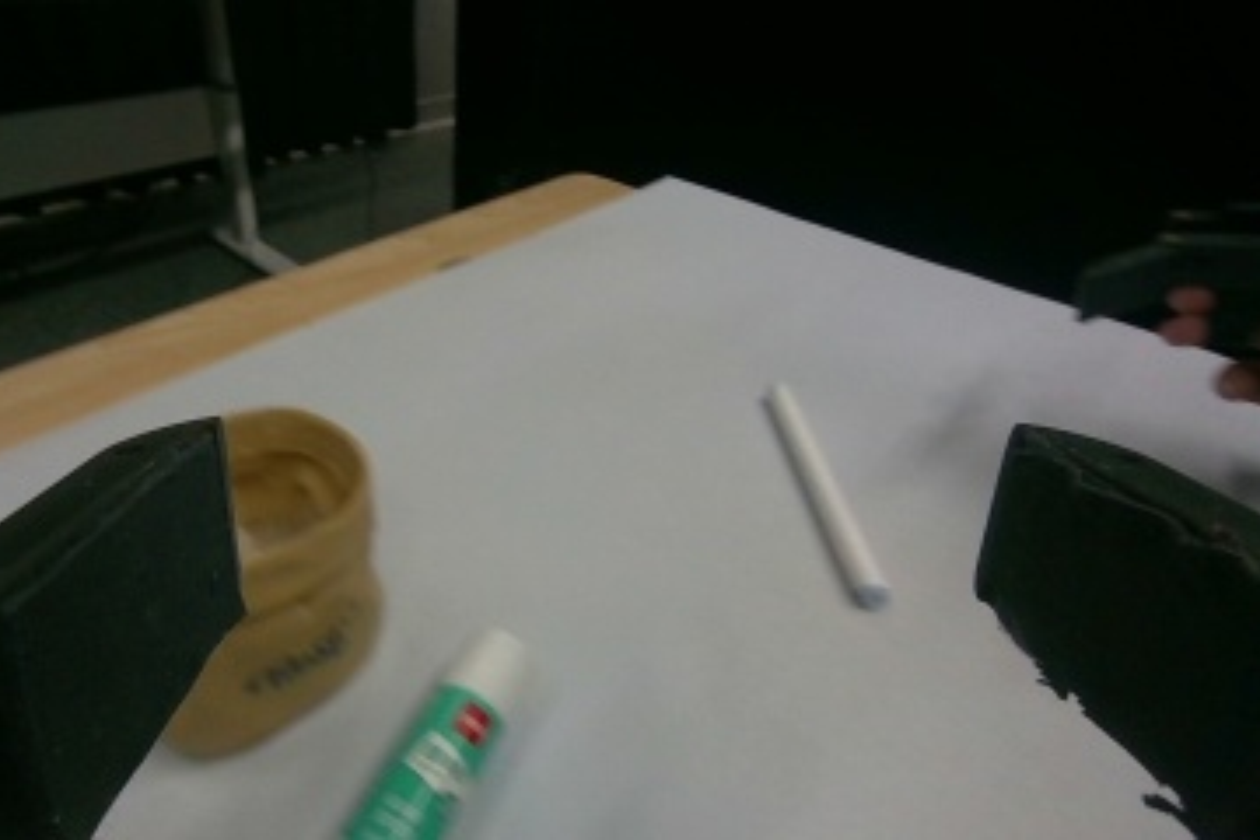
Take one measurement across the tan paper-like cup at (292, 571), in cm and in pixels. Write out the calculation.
True size ≈ 10.0 cm
Edges: (261, 739), (322, 420)
Size in pixels = √((322 - 261)² + (739 - 420)²) = 325 px
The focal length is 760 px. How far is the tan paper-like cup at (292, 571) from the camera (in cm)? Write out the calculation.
Depth = focal length × true size / size in pixels = 760 × 10.0 / 325 = 23.4 cm
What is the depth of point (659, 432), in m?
0.384
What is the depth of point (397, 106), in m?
2.563
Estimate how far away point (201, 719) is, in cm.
21.6
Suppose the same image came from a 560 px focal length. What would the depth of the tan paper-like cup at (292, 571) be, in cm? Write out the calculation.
Depth = focal length × true size / size in pixels = 560 × 10.0 / 325 = 17.2 cm
